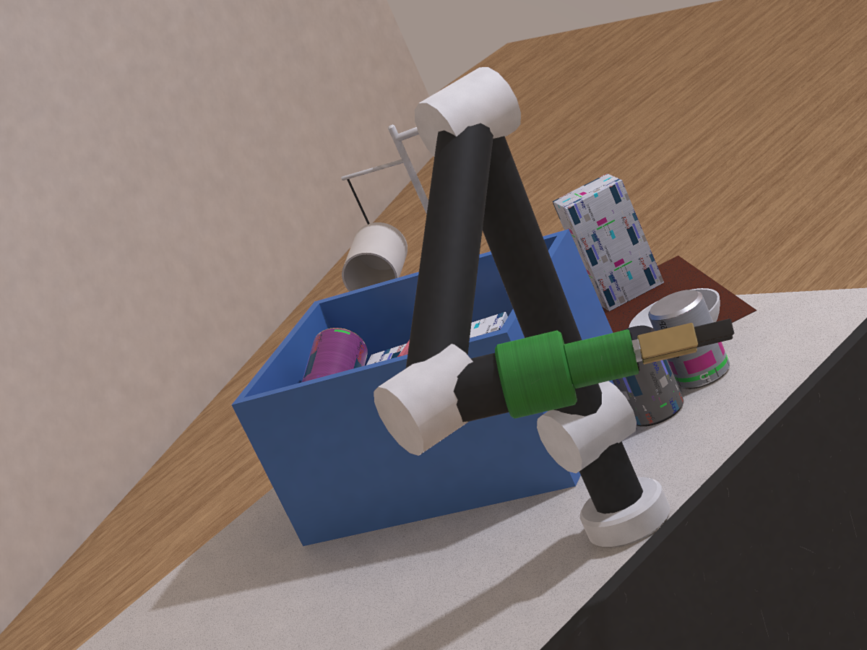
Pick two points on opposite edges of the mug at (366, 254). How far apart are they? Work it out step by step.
True span: about 9.5 cm
Edge pixels: (345, 261), (406, 244)
Span in the image = sqrt((406 - 345)^2 + (261 - 244)^2) = 63 px
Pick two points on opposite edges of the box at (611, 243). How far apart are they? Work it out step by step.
True span: about 18.2 cm
Edge pixels: (583, 185), (637, 295)
Span in the image = sqrt((637 - 583)^2 + (295 - 185)^2) = 123 px
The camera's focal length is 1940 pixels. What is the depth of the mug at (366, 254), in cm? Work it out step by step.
Distance from the camera = focal length * true span / span in the image = 1940 * 9.5 / 63 = 292.5 cm
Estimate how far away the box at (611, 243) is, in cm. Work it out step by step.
Distance from the camera = focal length * true span / span in the image = 1940 * 18.2 / 123 = 287.1 cm
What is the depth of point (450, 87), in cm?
201.9
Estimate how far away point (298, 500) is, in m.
2.523
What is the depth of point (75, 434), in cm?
553.4
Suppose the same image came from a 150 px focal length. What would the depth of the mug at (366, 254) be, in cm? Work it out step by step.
Distance from the camera = focal length * true span / span in the image = 150 * 9.5 / 63 = 22.6 cm
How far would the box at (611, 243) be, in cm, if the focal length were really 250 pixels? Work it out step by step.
Distance from the camera = focal length * true span / span in the image = 250 * 18.2 / 123 = 37.0 cm
